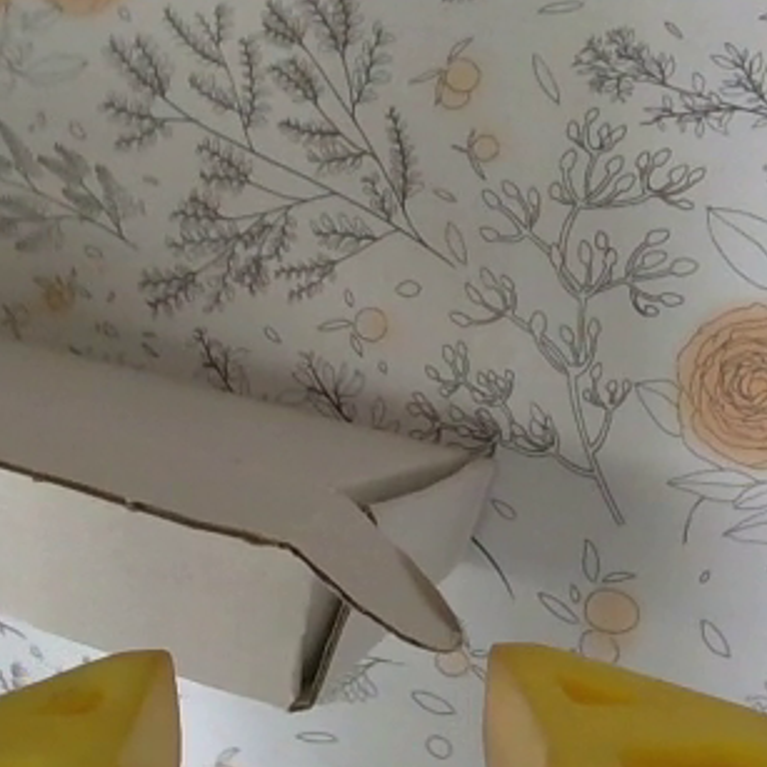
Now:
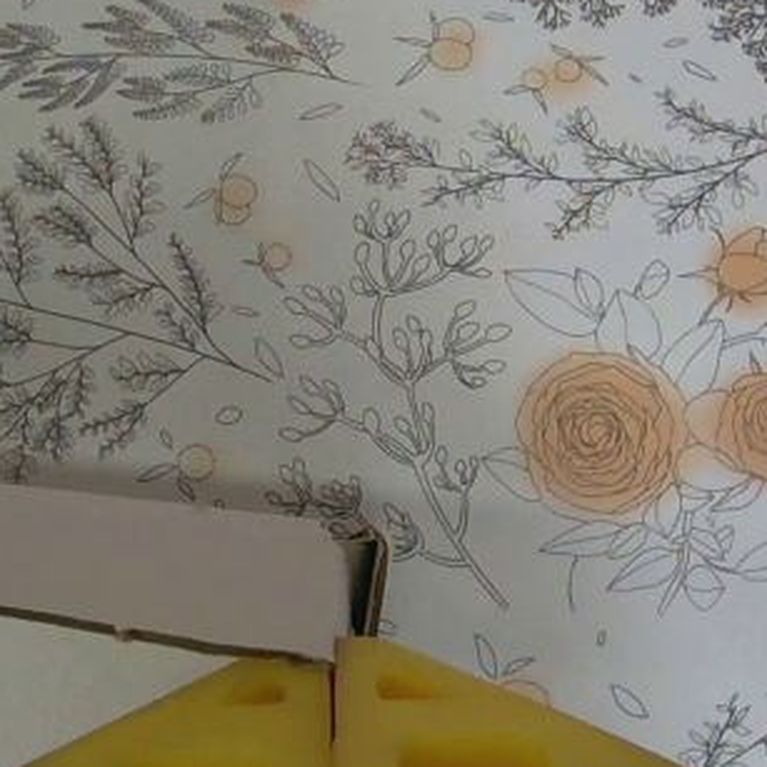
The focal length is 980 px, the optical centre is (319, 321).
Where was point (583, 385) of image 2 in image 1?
[756, 338]
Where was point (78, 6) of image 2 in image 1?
out of view
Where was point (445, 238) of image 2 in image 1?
[656, 161]
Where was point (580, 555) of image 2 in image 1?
[706, 497]
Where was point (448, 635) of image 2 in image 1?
[561, 533]
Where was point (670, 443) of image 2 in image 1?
out of view
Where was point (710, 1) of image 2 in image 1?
out of view
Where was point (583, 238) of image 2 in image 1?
out of view
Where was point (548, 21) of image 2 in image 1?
out of view
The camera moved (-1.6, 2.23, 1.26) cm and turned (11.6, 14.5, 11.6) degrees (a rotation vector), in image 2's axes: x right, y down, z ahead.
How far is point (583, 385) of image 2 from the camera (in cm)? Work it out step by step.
Match in image 1: (756, 338)
Lens distortion: small
Without the rotation = (756, 338) rotated by (-11.6, -14.5, -11.6) degrees = (503, 471)
Shift in y = 471 - 385 = 86 px
Pixels from centre = 471 - 321 = 150 px
Depth = (focal length * move down - pixels from centre * move ahead) / shift = (980 * 2.23 - 150 * 1.26) / 86 = (2185.4 - 189) / 86 = 1996.4 / 86 = 23.2 cm
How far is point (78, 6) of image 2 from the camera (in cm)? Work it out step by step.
Match in image 1: out of view, so can't triangulate
Estimated depth: about 26.6 cm
